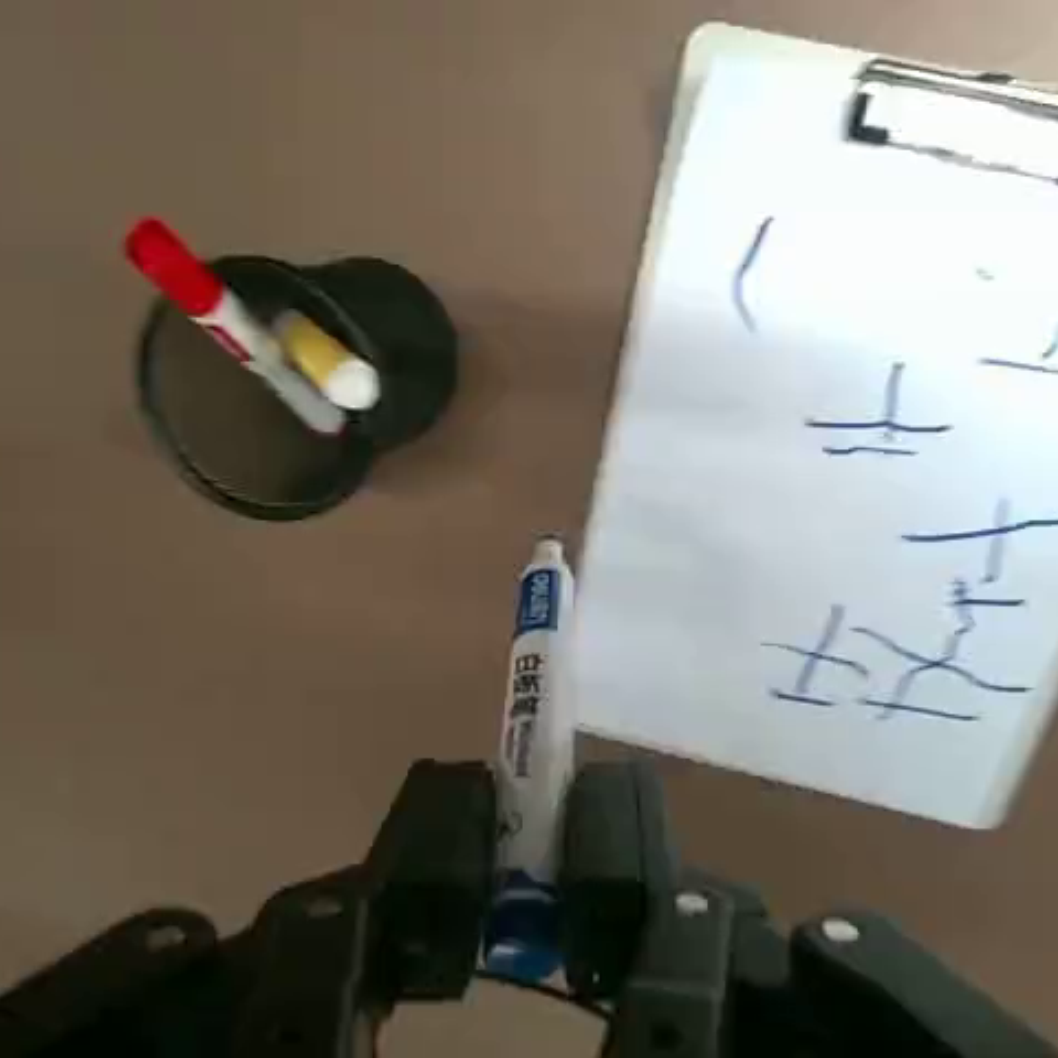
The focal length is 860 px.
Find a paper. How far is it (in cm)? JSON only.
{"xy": [909, 380], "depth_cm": 34.1}
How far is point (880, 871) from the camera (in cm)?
42.5
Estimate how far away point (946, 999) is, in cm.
8.6
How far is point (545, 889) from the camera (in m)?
0.122
